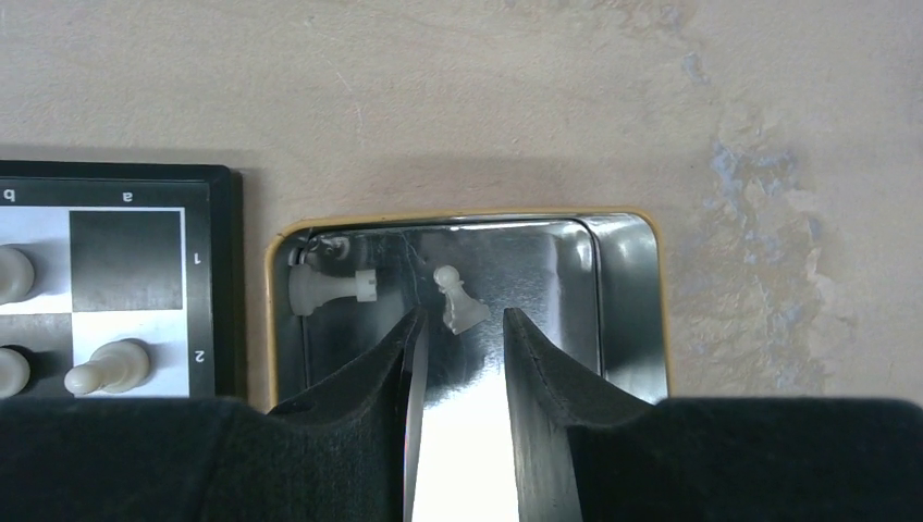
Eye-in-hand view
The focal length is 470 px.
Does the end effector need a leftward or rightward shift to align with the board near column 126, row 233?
Left.
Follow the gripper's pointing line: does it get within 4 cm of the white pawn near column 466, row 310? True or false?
True.
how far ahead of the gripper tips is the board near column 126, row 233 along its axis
1.9 cm.
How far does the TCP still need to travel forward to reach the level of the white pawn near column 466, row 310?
1.5 cm.
